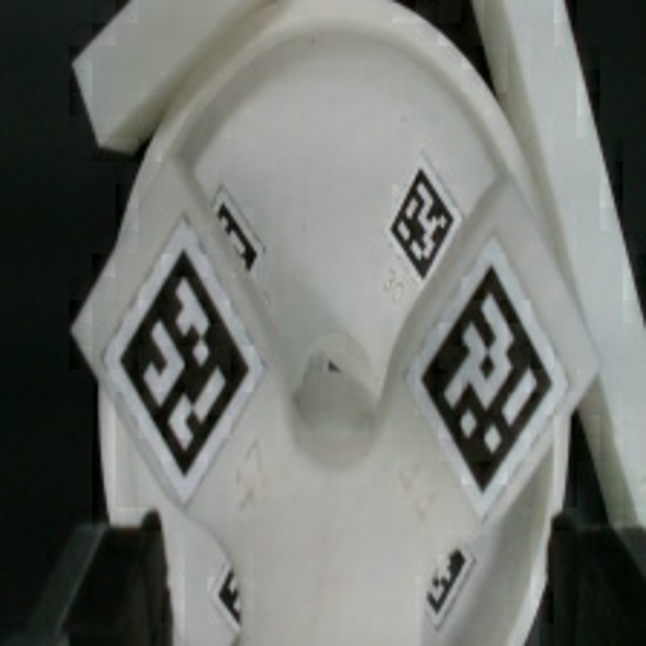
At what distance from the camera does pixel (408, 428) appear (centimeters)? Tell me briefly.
Depth: 9.8 cm.

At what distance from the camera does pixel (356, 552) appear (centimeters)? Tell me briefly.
Depth: 10.3 cm.

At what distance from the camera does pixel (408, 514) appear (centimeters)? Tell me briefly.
Depth: 10.0 cm.

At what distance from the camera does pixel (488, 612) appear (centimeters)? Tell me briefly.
Depth: 21.2 cm.

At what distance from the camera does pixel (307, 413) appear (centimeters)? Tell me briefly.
Depth: 12.2 cm.

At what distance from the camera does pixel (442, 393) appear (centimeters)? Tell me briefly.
Depth: 9.7 cm.

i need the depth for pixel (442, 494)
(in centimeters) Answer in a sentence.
The depth is 9.9 cm.

